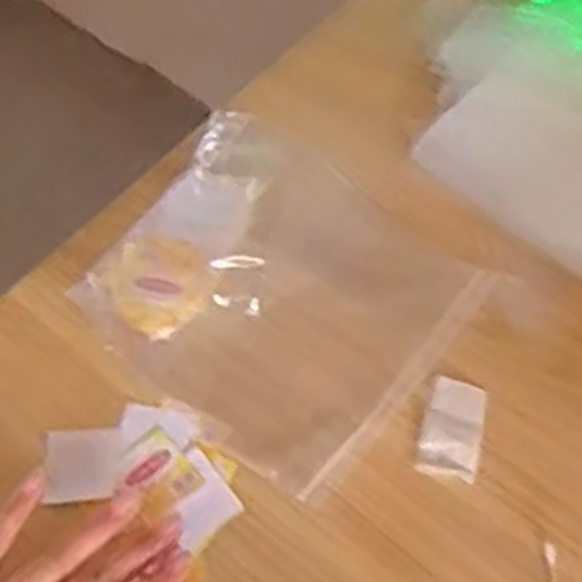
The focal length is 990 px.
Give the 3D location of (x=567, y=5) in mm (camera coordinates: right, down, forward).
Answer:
(211, -218, 750)

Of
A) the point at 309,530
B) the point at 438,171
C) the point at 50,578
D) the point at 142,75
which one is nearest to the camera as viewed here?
the point at 50,578

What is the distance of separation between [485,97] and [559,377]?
195 millimetres

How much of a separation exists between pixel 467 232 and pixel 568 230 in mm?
62

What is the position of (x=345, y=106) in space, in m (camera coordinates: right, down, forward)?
(0.037, -0.127, 0.672)

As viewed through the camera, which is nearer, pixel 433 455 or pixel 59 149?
pixel 433 455

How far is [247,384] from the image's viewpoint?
584 mm

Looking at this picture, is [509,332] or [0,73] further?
[0,73]

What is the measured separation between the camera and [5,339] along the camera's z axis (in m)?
0.592

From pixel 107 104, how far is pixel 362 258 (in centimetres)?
80.4

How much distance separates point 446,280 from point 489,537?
6.21 inches

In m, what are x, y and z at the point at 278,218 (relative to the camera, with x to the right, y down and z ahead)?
(-0.008, -0.046, 0.620)

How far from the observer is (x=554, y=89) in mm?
656

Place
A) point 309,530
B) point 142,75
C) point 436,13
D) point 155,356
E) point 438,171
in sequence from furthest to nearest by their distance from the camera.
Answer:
point 142,75 → point 436,13 → point 438,171 → point 155,356 → point 309,530

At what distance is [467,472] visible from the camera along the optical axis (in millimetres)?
548

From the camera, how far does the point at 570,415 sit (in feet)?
1.875

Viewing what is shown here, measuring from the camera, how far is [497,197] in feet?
2.097

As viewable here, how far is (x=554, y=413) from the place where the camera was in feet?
1.873

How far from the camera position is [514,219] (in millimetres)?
633

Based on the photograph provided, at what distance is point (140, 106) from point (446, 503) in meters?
0.904

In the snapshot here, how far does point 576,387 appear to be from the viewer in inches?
22.80

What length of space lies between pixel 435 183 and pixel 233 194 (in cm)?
13.3

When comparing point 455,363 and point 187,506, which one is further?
point 455,363
